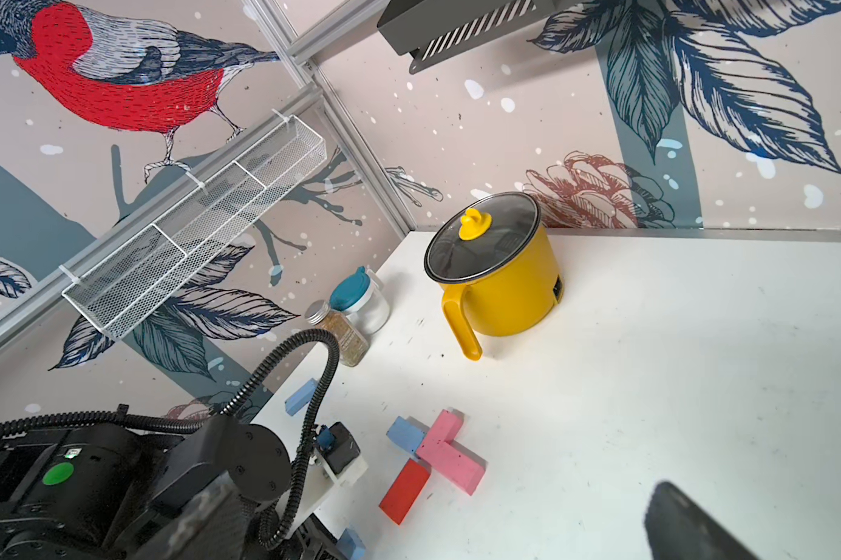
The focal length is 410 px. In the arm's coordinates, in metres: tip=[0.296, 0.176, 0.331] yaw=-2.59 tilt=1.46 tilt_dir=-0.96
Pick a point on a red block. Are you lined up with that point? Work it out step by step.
Red block: at (407, 486)
Going straight down, the gripper lands: below the picture
Gap right in the picture ≈ -0.203 m
Gap up in the picture ≈ 0.213 m
Picture right, in the arm's axes = (cos(yaw), sin(yaw)) = (cos(-2.59), sin(-2.59)) = (-0.852, -0.524)
Picture up, in the arm's axes = (-sin(yaw), cos(yaw)) = (0.524, -0.852)
Move = gap right × picture right + gap up × picture up = -0.203 × (-0.852, -0.524) + 0.213 × (0.524, -0.852) = (0.285, -0.075) m
Target = tip + move = (0.296, 0.176) + (0.285, -0.075) = (0.581, 0.101) m
Length of the move = √(0.285² + (-0.075)²) = 0.295 m
Lined up (within 0.02 m)? 0.295 ≥ 0.02, so no
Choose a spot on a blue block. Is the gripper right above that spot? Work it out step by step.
Blue block: at (351, 546)
Going straight down, the gripper lands: below the picture
Gap right in the picture ≈ -0.255 m
Gap up in the picture ≈ 0.154 m
Picture right, in the arm's axes = (cos(yaw), sin(yaw)) = (cos(-2.59), sin(-2.59)) = (-0.852, -0.524)
Picture up, in the arm's axes = (-sin(yaw), cos(yaw)) = (0.524, -0.852)
Move = gap right × picture right + gap up × picture up = -0.255 × (-0.852, -0.524) + 0.154 × (0.524, -0.852) = (0.298, 0.002) m
Target = tip + move = (0.296, 0.176) + (0.298, 0.002) = (0.594, 0.178) m
Length of the move = √(0.298² + 0.002²) = 0.298 m
Lined up (within 0.02 m)? 0.298 ≥ 0.02, so no
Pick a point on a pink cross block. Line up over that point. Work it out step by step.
Pink cross block: at (440, 453)
Going straight down, the gripper lands: below the picture
Gap right in the picture ≈ -0.158 m
Gap up in the picture ≈ 0.237 m
Picture right, in the arm's axes = (cos(yaw), sin(yaw)) = (cos(-2.59), sin(-2.59)) = (-0.852, -0.524)
Picture up, in the arm's axes = (-sin(yaw), cos(yaw)) = (0.524, -0.852)
Move = gap right × picture right + gap up × picture up = -0.158 × (-0.852, -0.524) + 0.237 × (0.524, -0.852) = (0.259, -0.119) m
Target = tip + move = (0.296, 0.176) + (0.259, -0.119) = (0.555, 0.057) m
Length of the move = √(0.259² + (-0.119)²) = 0.285 m
Lined up before moving (within 0.02 m)? 0.285 ≥ 0.02, so no
